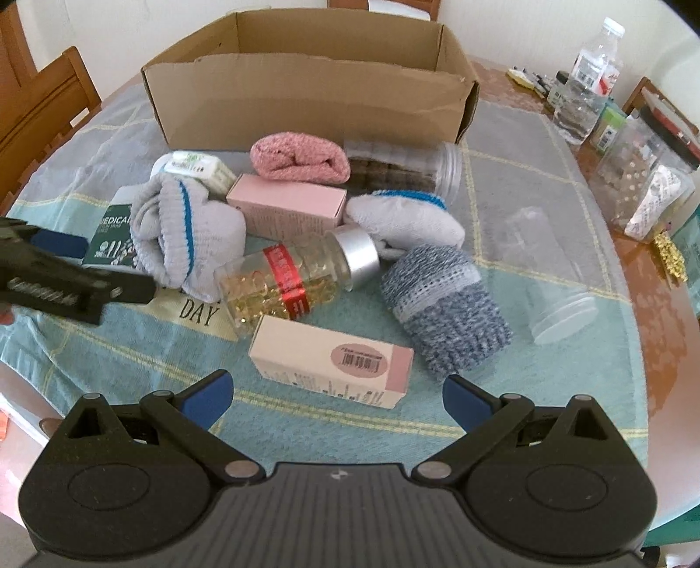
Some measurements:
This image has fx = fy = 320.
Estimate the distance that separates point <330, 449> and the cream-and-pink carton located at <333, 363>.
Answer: 5.3 centimetres.
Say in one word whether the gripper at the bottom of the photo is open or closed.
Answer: Open
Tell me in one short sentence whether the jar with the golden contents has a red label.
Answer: Yes, the jar with the golden contents has a red label.
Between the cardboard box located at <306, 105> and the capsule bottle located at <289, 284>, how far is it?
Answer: 15.5 centimetres.
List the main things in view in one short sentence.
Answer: An open cardboard box, rolled socks, small pink cartons, clear jars and a plastic bottle are on and around a cloth-covered table.
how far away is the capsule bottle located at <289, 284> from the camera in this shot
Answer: 16.5 centimetres.
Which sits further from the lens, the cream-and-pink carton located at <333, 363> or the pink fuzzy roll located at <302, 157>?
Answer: The pink fuzzy roll.
